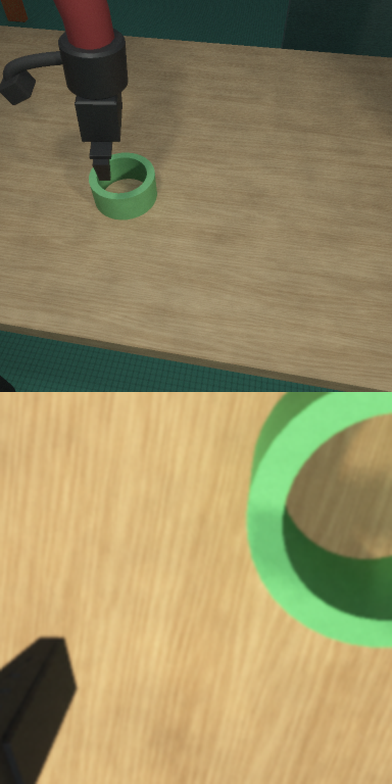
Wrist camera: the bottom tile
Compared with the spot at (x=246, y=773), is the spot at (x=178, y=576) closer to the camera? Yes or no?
yes
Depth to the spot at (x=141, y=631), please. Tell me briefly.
About 27.3 cm.
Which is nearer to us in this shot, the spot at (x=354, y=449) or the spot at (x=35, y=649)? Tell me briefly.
The spot at (x=35, y=649).
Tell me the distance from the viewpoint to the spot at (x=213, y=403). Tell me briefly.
21.5 cm from the camera.
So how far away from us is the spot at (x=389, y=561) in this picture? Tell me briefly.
Close to 23.4 cm.
